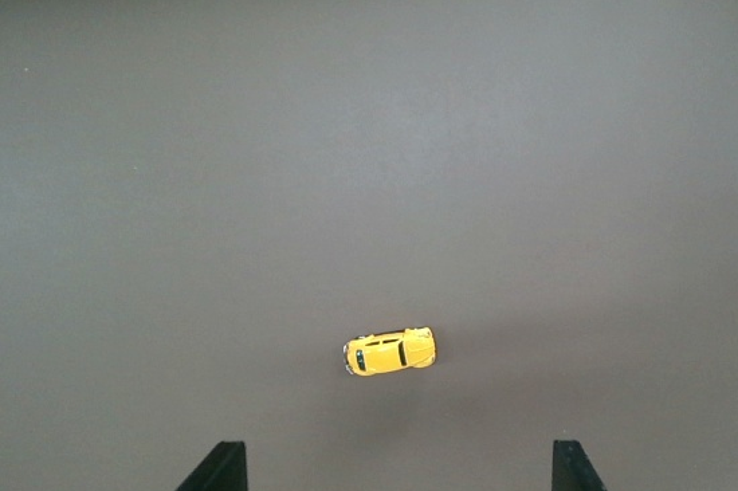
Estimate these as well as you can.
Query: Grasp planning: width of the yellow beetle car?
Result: About 1.7 inches.
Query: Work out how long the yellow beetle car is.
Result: About 4.4 inches.
